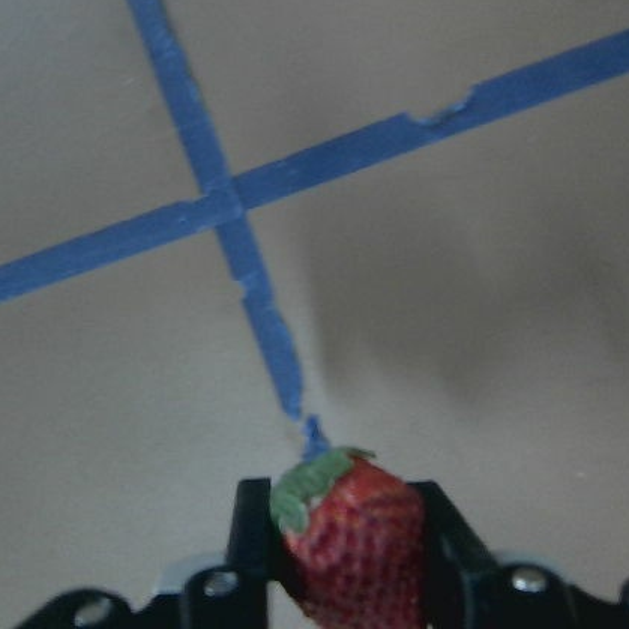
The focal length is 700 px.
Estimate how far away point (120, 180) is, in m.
0.191
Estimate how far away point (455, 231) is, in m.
0.178
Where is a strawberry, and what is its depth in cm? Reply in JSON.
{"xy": [349, 517], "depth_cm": 12.8}
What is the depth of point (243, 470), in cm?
19.6
